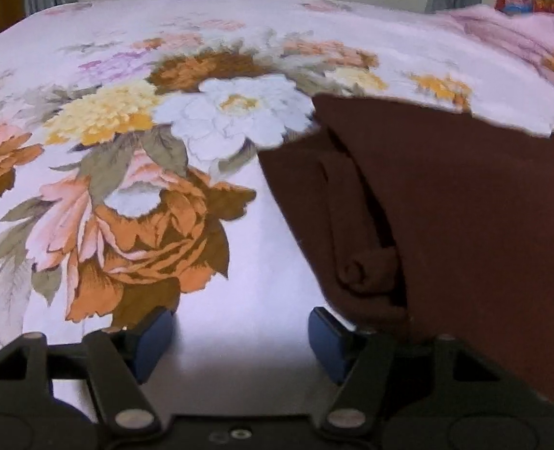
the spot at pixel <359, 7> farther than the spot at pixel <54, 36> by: 10.1 inches
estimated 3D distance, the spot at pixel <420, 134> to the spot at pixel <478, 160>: 2.0 inches
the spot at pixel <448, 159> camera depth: 9.2 inches
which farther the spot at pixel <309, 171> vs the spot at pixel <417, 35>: the spot at pixel <417, 35>
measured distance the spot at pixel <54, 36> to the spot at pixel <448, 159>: 24.7 inches
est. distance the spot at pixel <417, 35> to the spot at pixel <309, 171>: 20.9 inches
